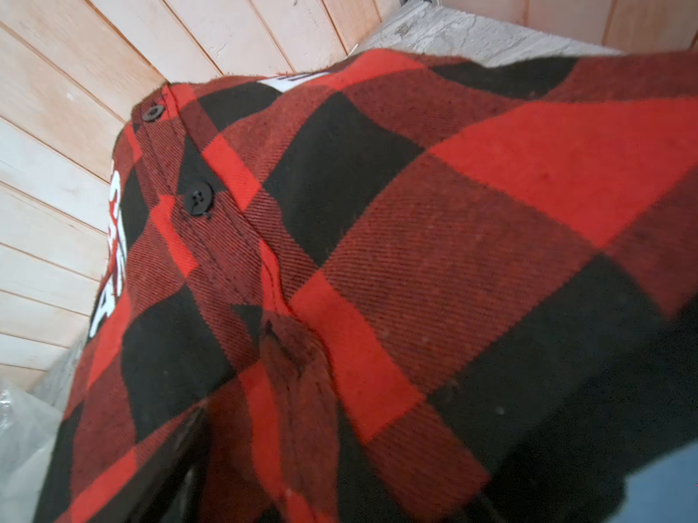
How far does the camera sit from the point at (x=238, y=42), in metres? Roughly 0.308 metres from the viewpoint.
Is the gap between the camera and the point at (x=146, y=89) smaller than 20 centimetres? No.
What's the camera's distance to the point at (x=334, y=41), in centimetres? Somewhere near 35.1 centimetres.
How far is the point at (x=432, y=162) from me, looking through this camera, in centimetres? The point at (x=432, y=162) sits about 7.5 centimetres away.
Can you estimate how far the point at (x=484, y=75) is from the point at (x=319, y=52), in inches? Somewhere around 13.1 inches.
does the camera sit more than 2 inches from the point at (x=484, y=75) Yes.
